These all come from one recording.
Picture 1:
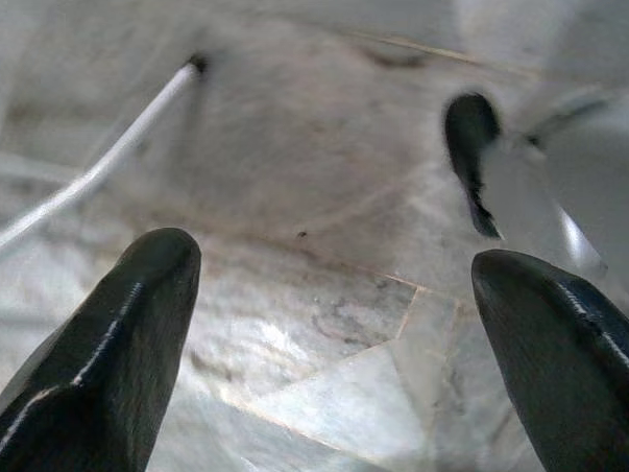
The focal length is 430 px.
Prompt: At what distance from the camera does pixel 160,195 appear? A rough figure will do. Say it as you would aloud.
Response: sixty-six centimetres

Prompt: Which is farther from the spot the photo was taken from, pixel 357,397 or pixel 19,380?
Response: pixel 357,397

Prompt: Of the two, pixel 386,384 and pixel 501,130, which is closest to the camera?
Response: pixel 501,130

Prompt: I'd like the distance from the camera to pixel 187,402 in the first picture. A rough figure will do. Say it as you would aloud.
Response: seventy-three centimetres

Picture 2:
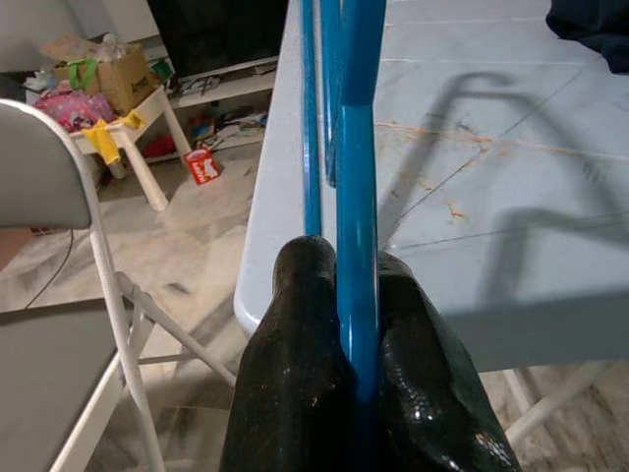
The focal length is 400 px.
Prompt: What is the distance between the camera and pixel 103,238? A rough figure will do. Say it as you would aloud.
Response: fifty-five centimetres

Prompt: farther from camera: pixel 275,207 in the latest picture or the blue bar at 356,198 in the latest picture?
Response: pixel 275,207 in the latest picture

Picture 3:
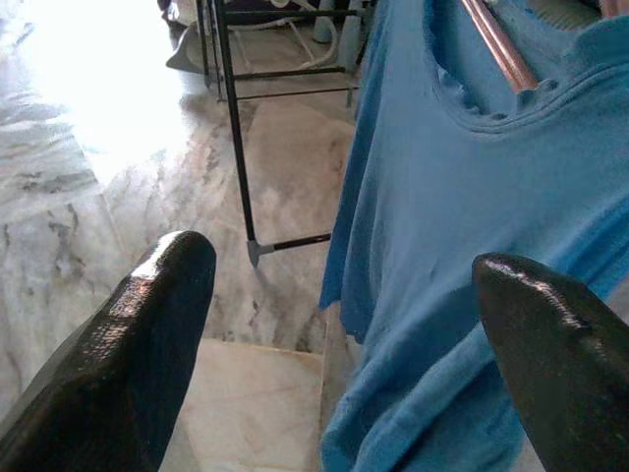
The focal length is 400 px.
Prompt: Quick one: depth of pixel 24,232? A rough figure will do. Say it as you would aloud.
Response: eighty-eight centimetres

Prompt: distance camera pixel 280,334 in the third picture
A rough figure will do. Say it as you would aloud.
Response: seventy-eight centimetres

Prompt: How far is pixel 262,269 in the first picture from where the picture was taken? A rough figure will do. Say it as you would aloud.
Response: sixty-five centimetres

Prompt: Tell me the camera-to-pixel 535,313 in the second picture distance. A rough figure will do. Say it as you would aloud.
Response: thirteen centimetres

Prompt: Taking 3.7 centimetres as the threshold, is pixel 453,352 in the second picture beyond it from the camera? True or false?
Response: true

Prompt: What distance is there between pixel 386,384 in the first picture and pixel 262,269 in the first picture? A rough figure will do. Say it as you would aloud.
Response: twenty-six centimetres

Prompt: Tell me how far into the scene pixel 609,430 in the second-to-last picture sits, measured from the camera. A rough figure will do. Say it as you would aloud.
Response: seventy-three centimetres

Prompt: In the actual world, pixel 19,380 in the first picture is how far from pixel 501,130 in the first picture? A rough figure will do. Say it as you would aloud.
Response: fifty-eight centimetres

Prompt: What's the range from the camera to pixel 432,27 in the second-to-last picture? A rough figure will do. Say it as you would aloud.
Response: thirty-seven centimetres

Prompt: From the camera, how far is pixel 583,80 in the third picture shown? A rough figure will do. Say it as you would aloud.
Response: sixteen centimetres

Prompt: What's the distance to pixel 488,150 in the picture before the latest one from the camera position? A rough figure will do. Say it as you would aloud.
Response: twenty centimetres

